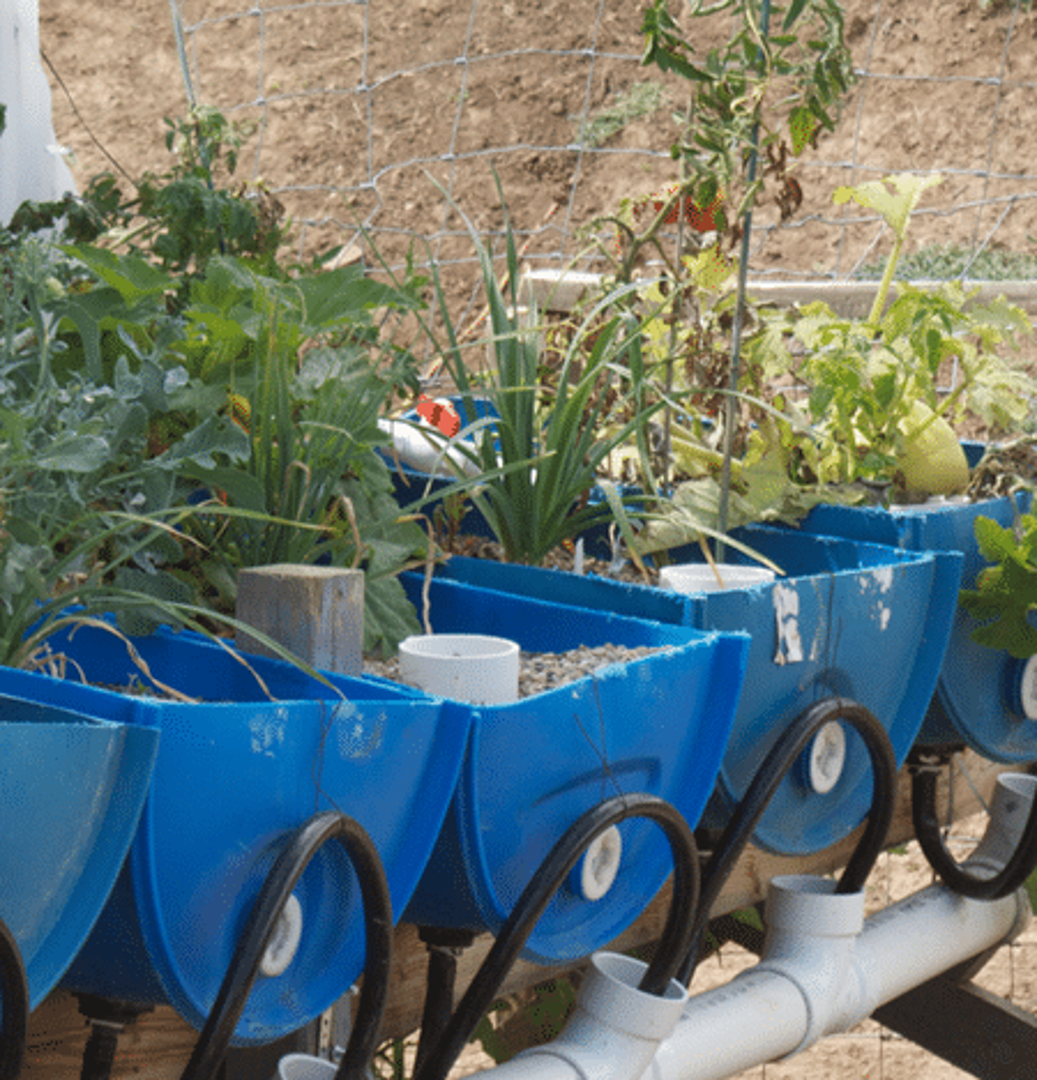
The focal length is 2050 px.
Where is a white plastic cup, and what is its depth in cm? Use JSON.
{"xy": [462, 666], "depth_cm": 245.1}
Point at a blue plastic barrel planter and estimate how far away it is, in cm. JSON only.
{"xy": [793, 659], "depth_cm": 273.6}
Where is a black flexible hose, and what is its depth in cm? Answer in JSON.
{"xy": [773, 784], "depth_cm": 268.6}
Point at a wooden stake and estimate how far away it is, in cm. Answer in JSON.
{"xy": [305, 613], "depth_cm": 239.1}
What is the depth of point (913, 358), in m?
3.48
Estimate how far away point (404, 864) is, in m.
2.30
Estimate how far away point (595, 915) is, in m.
2.55
